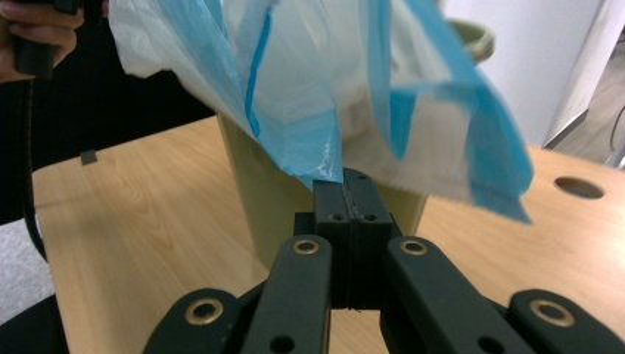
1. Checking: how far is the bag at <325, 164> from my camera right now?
11 centimeters
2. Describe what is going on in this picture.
A black gripper is pinching the edge of a translucent plastic bag with blue stripes. Behind it, a beige container stands on a light wooden table. Part of a person's hand holding something black shows at the upper left.
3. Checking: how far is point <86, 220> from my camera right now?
37 centimeters
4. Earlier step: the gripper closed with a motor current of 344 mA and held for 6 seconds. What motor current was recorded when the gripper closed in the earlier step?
The motor current was 344 mA.
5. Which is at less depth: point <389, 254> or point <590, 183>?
point <389, 254>
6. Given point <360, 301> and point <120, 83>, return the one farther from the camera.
point <120, 83>
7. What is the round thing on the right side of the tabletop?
A hole in the table
